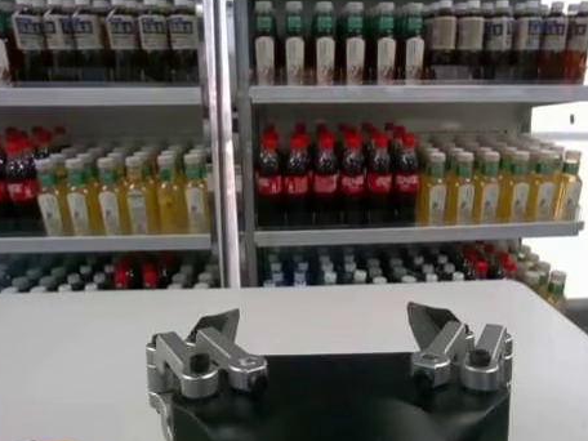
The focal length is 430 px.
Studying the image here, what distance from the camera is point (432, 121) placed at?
1386 mm

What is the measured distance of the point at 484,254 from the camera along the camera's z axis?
4.018 ft

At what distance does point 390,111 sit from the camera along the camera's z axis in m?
1.366

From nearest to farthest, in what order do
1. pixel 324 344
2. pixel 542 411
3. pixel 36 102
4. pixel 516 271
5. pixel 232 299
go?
pixel 542 411 < pixel 324 344 < pixel 232 299 < pixel 36 102 < pixel 516 271

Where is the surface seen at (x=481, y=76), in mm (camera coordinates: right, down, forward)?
(478, -365, 1062)

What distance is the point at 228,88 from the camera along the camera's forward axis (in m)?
0.916

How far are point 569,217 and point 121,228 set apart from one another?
1.180 meters

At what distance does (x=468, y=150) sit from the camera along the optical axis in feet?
3.725

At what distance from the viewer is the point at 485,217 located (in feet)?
3.629

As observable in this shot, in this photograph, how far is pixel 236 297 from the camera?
0.601m

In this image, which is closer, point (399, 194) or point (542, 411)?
point (542, 411)

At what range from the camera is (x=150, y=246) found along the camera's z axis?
1.098 m

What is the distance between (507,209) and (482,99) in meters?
0.292

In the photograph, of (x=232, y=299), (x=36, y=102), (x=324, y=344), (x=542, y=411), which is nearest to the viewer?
(x=542, y=411)

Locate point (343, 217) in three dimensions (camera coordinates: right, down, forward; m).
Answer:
(0.131, -0.008, 1.116)

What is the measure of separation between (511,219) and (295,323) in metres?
0.819

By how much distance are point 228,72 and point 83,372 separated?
666 mm

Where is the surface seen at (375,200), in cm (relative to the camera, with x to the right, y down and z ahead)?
(21.3, -5.1, 109.8)

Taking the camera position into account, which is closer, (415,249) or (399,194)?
(399,194)

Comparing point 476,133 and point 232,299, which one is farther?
point 476,133

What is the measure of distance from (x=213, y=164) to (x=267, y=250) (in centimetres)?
46.9

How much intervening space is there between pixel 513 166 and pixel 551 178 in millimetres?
106

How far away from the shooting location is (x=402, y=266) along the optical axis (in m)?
1.253
